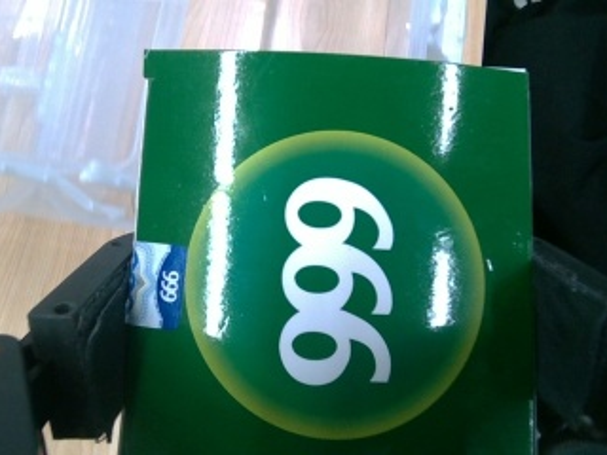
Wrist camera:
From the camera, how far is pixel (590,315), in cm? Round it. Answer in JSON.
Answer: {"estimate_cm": 7}
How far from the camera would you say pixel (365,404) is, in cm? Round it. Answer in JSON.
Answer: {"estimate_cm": 8}
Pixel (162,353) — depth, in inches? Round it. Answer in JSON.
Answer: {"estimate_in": 3}
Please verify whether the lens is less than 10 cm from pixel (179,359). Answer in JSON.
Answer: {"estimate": true}
